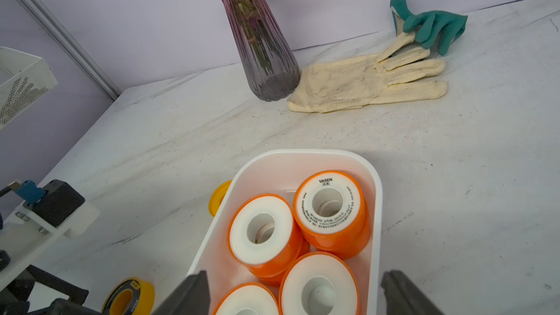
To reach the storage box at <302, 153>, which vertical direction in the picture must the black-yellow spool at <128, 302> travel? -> up
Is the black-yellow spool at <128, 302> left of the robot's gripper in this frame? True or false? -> True.
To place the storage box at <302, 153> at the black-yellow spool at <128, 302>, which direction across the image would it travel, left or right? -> left
